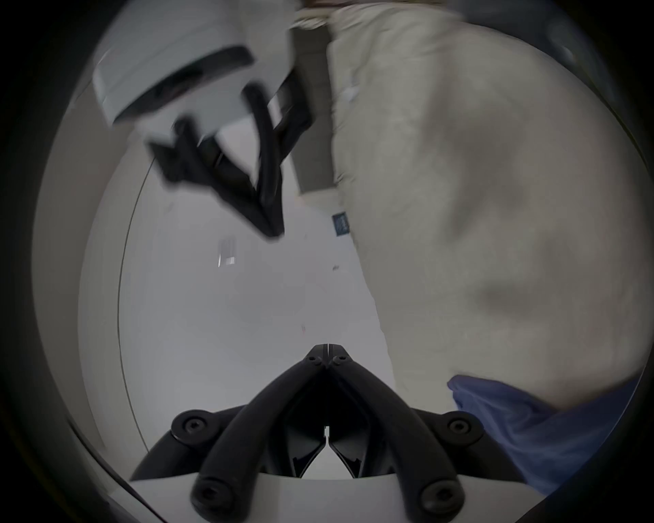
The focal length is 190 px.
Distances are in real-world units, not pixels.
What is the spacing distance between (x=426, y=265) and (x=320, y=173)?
0.954 meters

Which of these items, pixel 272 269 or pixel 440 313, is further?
pixel 272 269

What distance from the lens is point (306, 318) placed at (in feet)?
3.884

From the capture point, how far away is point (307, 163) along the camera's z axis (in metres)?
1.027

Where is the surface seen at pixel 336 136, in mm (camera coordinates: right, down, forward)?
(40, -592, 785)

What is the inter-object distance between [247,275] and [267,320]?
1.179ft

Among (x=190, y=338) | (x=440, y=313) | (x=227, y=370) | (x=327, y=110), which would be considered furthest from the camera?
(x=190, y=338)

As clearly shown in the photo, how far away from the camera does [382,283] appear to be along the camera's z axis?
0.780 metres

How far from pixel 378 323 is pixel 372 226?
0.670 m

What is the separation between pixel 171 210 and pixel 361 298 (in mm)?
2156

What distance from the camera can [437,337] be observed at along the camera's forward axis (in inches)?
15.60

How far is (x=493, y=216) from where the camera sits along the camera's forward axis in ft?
0.617

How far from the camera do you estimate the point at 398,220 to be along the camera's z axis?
1.580ft

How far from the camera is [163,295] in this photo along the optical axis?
4.301 feet

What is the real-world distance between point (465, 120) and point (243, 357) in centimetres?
146.1

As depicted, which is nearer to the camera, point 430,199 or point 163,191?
point 430,199

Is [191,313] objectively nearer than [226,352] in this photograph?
No

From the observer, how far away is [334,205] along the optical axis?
4.776 ft

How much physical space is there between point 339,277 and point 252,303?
623 mm

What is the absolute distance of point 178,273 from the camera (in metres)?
1.369

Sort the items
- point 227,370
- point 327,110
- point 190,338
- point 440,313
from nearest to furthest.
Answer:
point 440,313
point 327,110
point 227,370
point 190,338

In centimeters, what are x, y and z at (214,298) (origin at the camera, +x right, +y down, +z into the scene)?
(-84.2, 27.0, 127.2)

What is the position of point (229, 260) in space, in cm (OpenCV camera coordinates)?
(-76.1, -1.4, 137.2)
